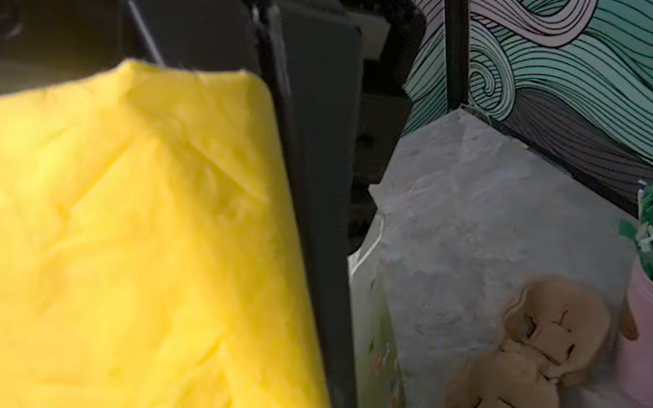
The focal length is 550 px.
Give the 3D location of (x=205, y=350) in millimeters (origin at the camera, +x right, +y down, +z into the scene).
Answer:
(-17, 20, 78)

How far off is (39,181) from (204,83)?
0.027 meters

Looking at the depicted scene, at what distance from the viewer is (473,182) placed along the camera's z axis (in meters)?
0.879

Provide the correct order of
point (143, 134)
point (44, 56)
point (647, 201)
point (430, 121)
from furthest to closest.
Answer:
point (430, 121) > point (647, 201) > point (44, 56) > point (143, 134)

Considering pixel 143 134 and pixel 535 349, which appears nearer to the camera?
pixel 143 134

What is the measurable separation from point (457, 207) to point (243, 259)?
31.18 inches

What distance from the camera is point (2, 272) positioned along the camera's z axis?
8.2 centimetres

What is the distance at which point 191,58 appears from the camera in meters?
0.095

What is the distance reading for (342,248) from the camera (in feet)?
0.302

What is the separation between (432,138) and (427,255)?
274 mm

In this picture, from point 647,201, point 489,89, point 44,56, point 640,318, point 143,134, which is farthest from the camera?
point 489,89

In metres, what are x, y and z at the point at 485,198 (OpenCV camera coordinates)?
(0.244, -0.004, 0.849)

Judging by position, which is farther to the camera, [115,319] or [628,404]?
[628,404]

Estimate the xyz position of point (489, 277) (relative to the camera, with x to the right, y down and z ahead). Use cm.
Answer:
(22.0, 9.6, 73.0)

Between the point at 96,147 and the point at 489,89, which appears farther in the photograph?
the point at 489,89

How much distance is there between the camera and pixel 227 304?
7.8 centimetres

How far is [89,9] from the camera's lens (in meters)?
0.103

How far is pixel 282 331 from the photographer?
7.9 cm

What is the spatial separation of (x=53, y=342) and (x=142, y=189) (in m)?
0.026

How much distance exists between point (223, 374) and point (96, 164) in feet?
0.109

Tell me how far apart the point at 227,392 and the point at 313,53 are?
0.060 metres

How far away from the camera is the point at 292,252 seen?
84 millimetres

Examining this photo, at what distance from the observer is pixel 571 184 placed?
835mm
